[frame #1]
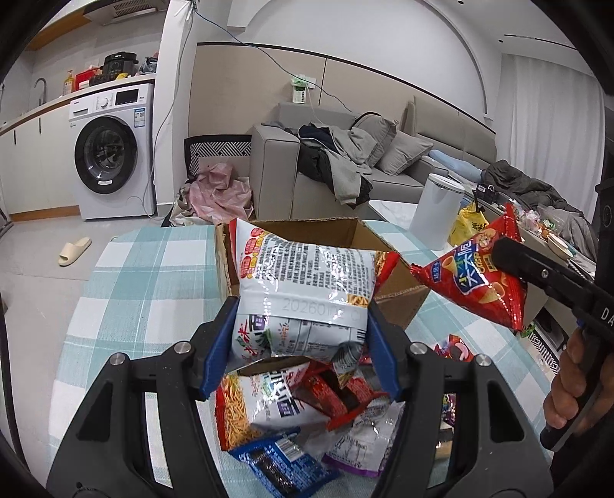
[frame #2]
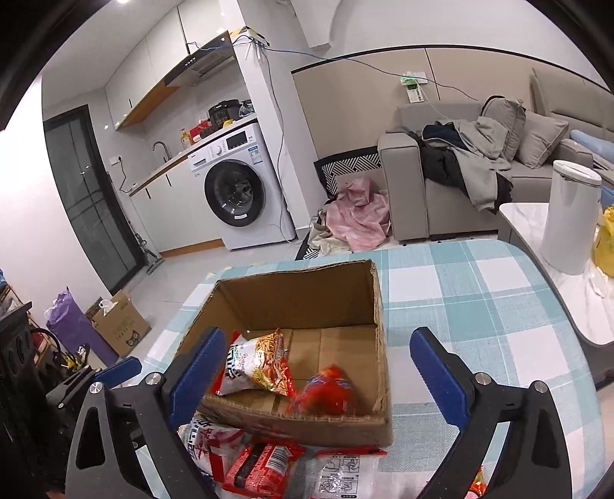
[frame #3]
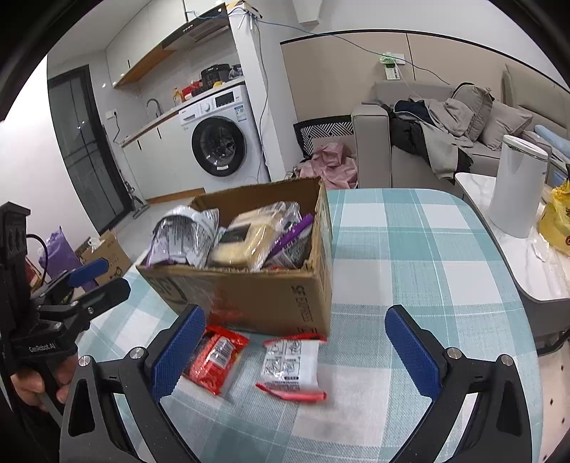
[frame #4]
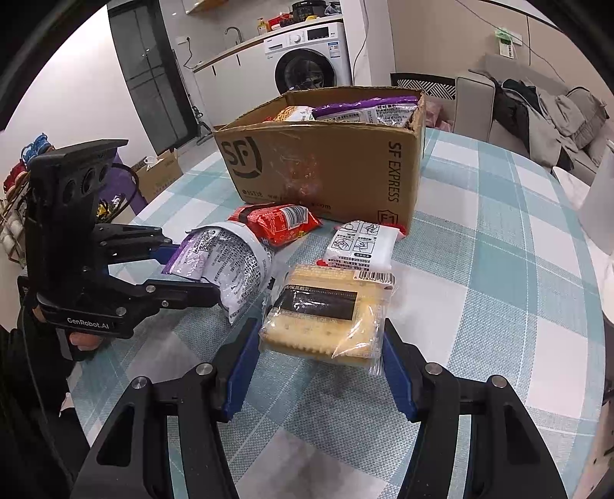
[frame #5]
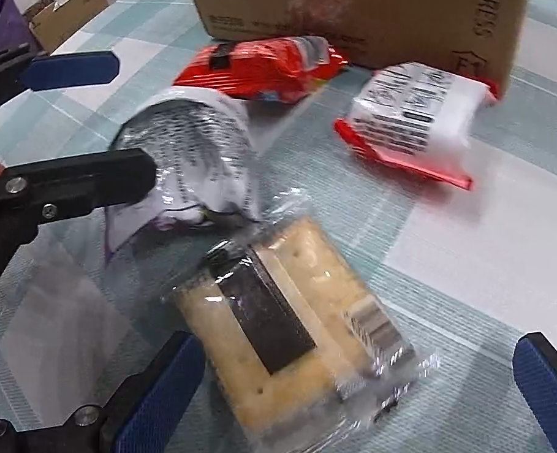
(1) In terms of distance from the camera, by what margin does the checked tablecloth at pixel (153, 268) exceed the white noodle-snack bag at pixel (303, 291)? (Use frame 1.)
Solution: 23.1 cm
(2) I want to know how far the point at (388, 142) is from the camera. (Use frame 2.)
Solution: 104.9 cm
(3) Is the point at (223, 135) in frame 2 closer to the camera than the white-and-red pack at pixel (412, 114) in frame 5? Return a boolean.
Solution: False
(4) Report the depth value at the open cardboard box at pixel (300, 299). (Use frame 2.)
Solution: 27.0 cm
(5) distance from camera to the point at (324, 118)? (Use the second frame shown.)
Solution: 155.5 cm
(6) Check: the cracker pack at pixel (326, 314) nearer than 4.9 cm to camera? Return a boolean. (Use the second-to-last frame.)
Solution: False
